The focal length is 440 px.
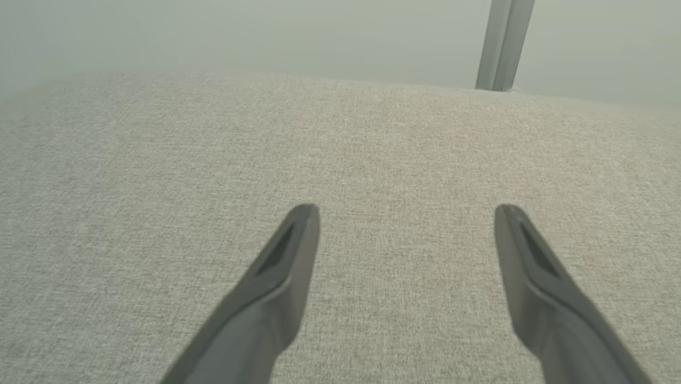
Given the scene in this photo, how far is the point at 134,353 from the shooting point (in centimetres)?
19.6

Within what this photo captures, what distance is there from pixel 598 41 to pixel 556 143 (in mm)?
497

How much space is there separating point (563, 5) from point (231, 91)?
0.570 meters

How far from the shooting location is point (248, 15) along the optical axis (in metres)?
0.730

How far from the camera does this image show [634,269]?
22.4cm

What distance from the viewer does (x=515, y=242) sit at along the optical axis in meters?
0.085

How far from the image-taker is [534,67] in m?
0.738

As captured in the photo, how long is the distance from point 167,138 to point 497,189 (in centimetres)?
23.9

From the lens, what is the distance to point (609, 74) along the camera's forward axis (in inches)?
28.43

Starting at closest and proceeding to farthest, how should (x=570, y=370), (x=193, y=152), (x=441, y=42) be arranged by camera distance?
(x=570, y=370), (x=193, y=152), (x=441, y=42)

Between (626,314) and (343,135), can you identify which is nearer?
(626,314)

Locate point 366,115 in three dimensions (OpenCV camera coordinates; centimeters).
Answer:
(2.3, -6.6, 37.2)

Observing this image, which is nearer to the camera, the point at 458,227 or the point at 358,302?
the point at 358,302

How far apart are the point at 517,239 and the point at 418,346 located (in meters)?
0.124

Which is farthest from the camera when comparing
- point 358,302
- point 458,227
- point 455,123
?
point 455,123

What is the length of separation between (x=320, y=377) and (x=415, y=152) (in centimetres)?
18.3

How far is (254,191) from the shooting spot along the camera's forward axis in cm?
28.1

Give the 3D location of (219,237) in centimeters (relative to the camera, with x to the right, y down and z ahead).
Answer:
(-6.5, 2.4, 24.9)

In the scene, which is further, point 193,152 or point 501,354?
point 193,152

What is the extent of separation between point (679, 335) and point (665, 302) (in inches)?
0.76

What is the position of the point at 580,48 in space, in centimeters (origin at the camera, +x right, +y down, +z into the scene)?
(41.4, -24.9, 70.7)

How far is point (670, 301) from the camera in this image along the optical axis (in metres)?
0.206

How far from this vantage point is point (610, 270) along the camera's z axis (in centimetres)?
22.4
